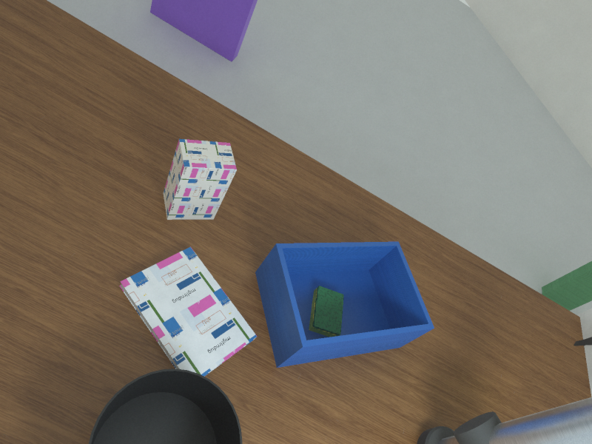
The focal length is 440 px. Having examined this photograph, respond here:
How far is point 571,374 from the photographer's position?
113.3cm

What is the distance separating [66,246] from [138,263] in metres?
0.126

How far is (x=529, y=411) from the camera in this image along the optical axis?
3.308 ft

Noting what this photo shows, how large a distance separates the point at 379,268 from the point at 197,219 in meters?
0.426

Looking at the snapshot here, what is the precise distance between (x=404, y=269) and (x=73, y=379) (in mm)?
648

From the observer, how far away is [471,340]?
3.468 ft

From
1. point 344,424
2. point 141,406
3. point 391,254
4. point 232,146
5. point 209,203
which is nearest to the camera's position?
point 141,406

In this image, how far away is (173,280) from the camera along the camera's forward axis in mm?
811

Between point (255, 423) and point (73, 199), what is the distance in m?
0.537

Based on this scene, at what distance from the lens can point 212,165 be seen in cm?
79.9

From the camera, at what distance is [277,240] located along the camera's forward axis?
0.984 m

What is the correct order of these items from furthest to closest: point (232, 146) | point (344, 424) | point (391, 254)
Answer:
point (232, 146)
point (391, 254)
point (344, 424)

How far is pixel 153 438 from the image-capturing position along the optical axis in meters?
0.672

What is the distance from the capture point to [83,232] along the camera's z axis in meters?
0.811

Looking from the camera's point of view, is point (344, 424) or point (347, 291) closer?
point (344, 424)

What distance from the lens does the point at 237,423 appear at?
62.7 cm

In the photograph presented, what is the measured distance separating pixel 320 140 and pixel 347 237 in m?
1.253

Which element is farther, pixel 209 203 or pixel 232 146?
pixel 232 146

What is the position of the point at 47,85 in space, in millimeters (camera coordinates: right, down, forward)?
(-548, -301, 962)

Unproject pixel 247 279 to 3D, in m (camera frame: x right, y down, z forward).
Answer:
(-0.100, 0.118, 0.898)

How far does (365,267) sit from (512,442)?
1.482ft

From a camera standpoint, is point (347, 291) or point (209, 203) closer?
point (209, 203)

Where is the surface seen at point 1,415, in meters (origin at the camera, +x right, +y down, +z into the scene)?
(-0.416, 0.273, 0.616)
